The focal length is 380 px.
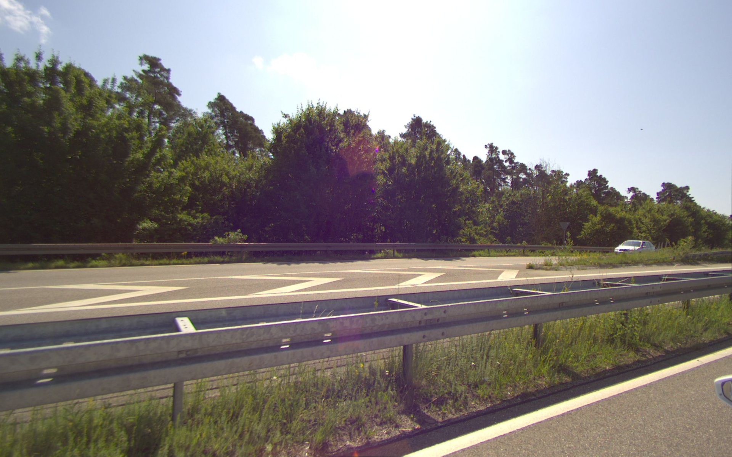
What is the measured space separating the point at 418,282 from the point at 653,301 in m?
5.22

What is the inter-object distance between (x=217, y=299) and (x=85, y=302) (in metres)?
2.20

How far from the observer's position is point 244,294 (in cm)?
776

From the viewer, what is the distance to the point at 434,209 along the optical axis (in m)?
27.1

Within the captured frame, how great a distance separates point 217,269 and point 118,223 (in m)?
7.07

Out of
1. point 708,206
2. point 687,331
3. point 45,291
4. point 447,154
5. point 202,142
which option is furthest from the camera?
point 708,206

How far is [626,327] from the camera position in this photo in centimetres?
514

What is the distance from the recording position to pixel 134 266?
1220 cm

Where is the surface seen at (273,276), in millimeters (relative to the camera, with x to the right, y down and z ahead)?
(-2644, 1198, 10366)

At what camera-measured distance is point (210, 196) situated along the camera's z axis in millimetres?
19567

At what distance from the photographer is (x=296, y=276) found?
34.3 ft

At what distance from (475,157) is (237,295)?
73463 mm

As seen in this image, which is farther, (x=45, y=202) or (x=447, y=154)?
(x=447, y=154)

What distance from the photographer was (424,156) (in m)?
24.4

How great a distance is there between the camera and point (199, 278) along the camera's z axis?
954cm

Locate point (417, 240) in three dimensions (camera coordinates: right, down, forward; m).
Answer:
(3.32, 0.63, 25.61)

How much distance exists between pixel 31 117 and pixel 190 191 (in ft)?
23.7

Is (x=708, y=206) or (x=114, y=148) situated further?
(x=708, y=206)

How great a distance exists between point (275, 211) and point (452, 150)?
40.8 feet

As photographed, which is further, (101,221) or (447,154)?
(447,154)

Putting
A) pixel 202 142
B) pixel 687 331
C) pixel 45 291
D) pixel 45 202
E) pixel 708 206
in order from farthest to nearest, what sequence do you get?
pixel 708 206 > pixel 202 142 > pixel 45 202 > pixel 45 291 > pixel 687 331

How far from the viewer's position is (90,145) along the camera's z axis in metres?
14.4

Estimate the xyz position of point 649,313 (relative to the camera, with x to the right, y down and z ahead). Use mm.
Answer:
(4425, 1244, 5928)
